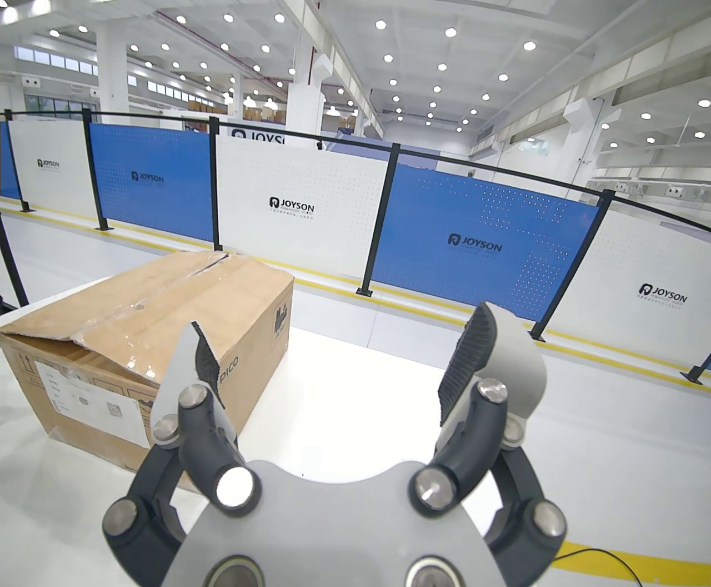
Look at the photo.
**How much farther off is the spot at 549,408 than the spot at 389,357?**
Roughly 2.8 feet.

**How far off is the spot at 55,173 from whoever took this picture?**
Roughly 7.9 feet.

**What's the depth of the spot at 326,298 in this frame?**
Roughly 6.9 feet.

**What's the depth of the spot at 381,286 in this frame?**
Roughly 8.0 feet.

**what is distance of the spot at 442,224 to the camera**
Roughly 6.7 feet.

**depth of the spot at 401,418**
Roughly 1.4 feet.

